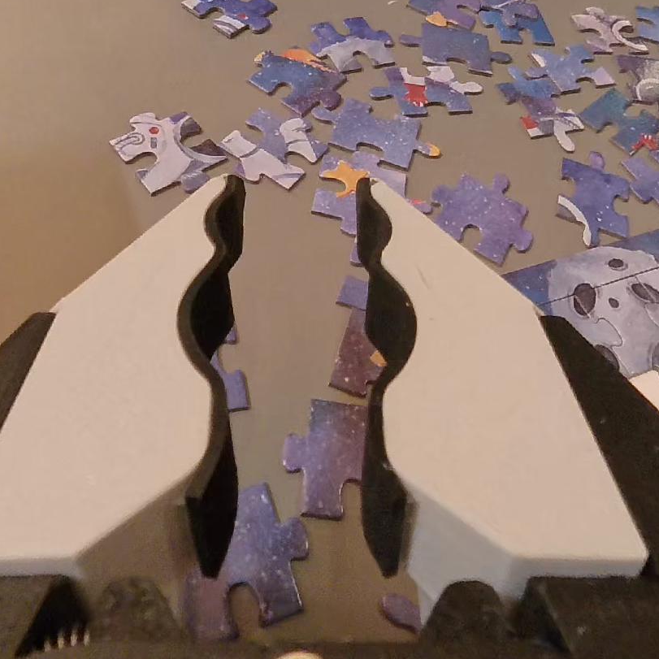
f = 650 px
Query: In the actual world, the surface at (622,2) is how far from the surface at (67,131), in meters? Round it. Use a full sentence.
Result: The surface at (622,2) and the surface at (67,131) sit about 0.28 meters from each other.
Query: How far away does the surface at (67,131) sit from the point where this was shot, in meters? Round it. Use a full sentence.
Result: The surface at (67,131) has a depth from the camera of 0.22 meters.
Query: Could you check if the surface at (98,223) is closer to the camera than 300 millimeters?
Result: yes
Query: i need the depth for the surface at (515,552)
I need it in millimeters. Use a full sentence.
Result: The surface at (515,552) lies at roughly 68 millimeters from the camera.
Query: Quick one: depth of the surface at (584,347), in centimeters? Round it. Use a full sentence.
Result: From the lens, the surface at (584,347) is about 9 centimeters away.
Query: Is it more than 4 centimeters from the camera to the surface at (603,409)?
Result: yes
